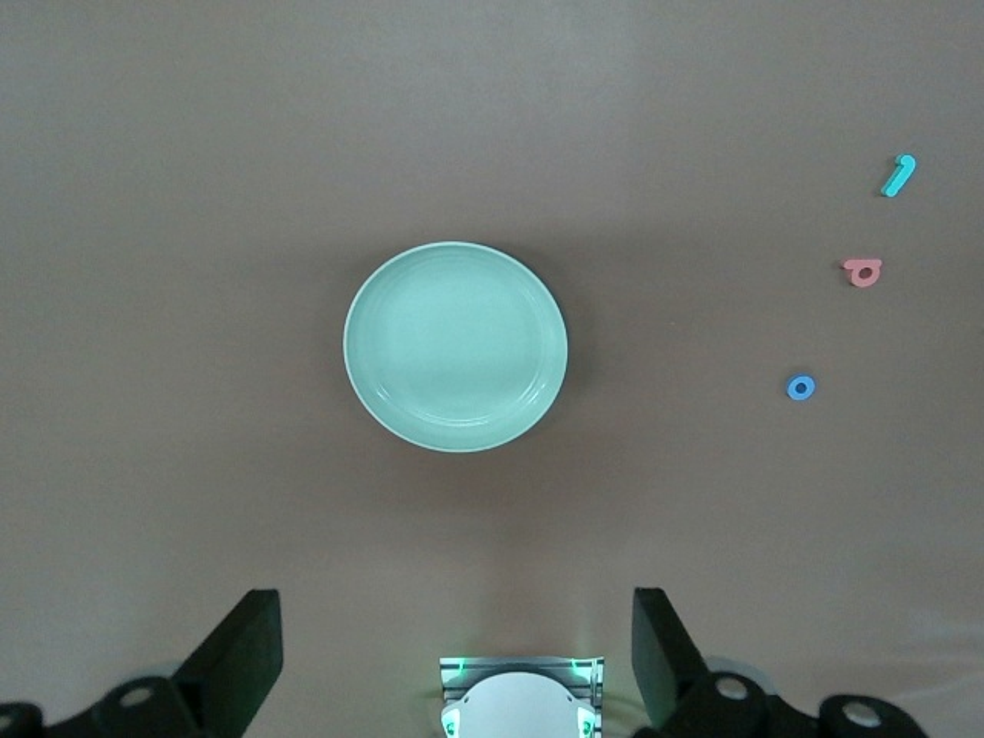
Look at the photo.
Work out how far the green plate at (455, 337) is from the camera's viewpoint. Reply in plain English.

The depth of the green plate is 545 millimeters.

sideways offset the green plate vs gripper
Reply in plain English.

The TCP must translate sideways to align with the green plate, by 28 millimeters left.

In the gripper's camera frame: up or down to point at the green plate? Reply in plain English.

Judging by the wrist camera, the tool tip reaches alignment with the green plate by moving up.

